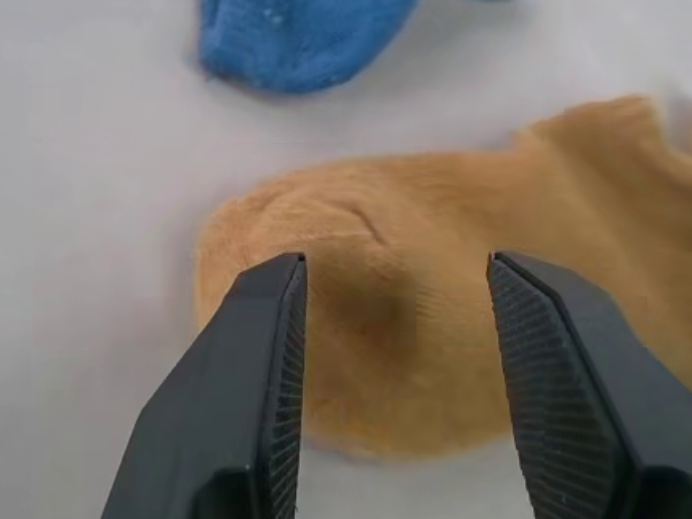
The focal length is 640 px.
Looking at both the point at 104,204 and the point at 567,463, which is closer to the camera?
the point at 567,463

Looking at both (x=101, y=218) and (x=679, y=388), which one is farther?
(x=101, y=218)

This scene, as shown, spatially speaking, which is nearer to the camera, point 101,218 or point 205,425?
point 205,425

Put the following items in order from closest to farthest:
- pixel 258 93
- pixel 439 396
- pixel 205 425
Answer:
pixel 205 425
pixel 439 396
pixel 258 93

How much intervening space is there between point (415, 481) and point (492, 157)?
86 millimetres

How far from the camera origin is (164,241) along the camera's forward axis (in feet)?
0.425

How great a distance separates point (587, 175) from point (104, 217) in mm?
129

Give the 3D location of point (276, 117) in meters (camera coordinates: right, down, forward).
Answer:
(-0.018, -0.036, 0.160)

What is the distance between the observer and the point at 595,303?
2.98 inches

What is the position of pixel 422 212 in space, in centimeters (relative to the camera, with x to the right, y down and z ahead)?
(1.7, -1.1, 14.0)

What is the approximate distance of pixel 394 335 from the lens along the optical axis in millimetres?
113

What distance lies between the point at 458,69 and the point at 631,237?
0.246ft

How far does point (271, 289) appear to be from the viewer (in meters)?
0.080

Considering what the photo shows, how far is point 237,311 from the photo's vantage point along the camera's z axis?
7.5 cm

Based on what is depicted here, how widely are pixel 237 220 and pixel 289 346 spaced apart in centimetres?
6.2

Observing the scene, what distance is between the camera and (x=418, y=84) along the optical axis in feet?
0.621

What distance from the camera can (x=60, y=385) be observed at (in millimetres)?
109

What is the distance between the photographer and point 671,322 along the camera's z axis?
0.530 feet

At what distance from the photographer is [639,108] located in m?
0.179

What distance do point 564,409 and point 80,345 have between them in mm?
84

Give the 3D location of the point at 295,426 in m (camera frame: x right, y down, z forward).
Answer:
(-0.006, 0.019, 0.072)

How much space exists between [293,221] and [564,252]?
71 millimetres

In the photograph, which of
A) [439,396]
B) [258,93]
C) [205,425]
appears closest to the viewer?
[205,425]
